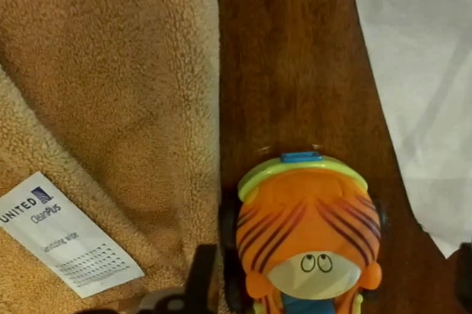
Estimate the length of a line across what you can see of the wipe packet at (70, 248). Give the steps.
True size ≈ 7.9 cm
Edges: (9, 191), (112, 287)
Size in the image = √((112 - 9)² + (287 - 191)²) = 141 px
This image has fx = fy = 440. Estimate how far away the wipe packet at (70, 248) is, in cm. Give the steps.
Depth = focal length × true size / size in the image = 440 × 7.9 / 141 = 24.7 cm
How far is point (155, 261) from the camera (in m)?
0.260
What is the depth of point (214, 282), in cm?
14.0
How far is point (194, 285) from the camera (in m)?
0.128
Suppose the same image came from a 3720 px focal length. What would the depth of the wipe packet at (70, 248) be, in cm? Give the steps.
Depth = focal length × true size / size in the image = 3720 × 7.9 / 141 = 208.4 cm
